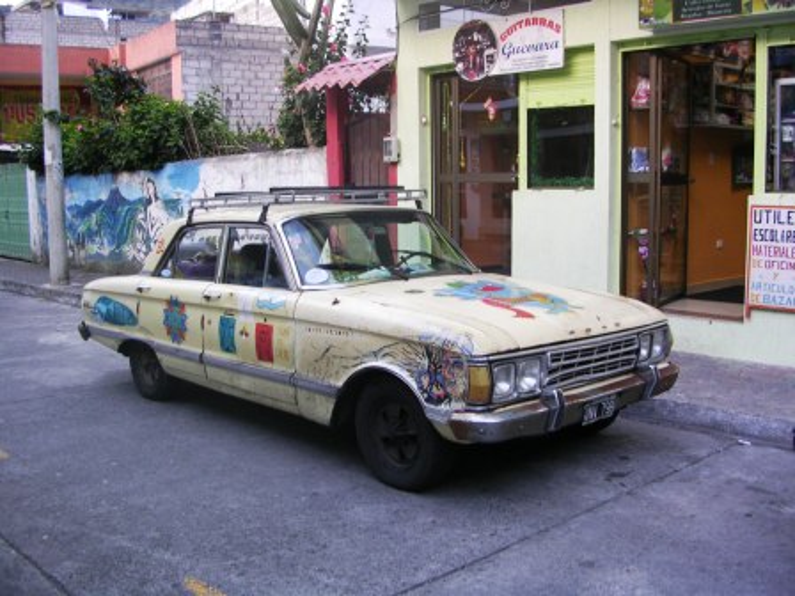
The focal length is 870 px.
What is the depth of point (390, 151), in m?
9.843
